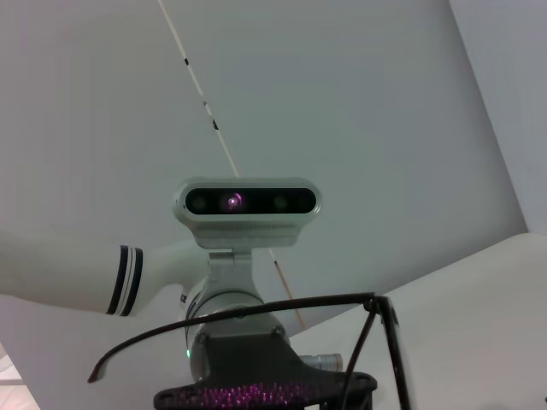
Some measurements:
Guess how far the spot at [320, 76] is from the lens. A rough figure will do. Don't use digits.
six hundred ninety-one millimetres
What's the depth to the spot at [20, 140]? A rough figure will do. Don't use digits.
six hundred thirty-five millimetres
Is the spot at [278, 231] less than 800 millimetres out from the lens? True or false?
true
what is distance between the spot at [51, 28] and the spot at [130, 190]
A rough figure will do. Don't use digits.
two hundred eleven millimetres
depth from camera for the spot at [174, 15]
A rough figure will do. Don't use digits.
six hundred thirty-nine millimetres
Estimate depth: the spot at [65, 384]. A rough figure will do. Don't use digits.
six hundred ninety-five millimetres
